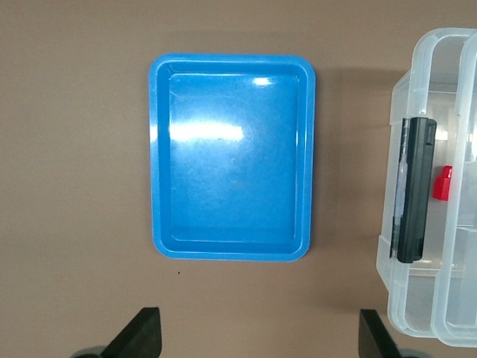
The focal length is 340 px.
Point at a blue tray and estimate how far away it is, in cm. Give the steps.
Pixel: (232, 116)
Edges: (228, 259), (232, 56)
Span in the image = sqrt((232 - 228)**2 + (259 - 56)**2) = 203 px
Real span ~ 32.9 cm
Distance = focal length * real span / span in the image = 340 * 32.9 / 203 = 55.1 cm
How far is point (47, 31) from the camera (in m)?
0.545
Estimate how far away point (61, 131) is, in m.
0.568
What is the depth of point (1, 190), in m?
0.582
